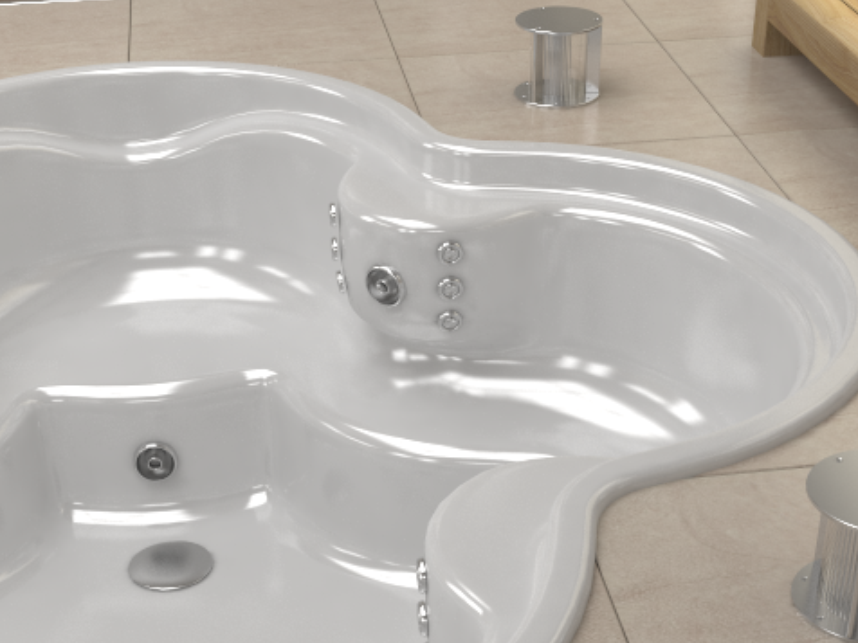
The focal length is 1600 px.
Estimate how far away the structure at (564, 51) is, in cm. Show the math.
Edges: (558, 6), (558, 107)
Actual size: about 17.5 cm
Size in pixels = 107 - 6 = 101 px
Distance from the camera = focal length * actual size / size in pixels = 1600 * 17.5 / 101 = 277.2 cm
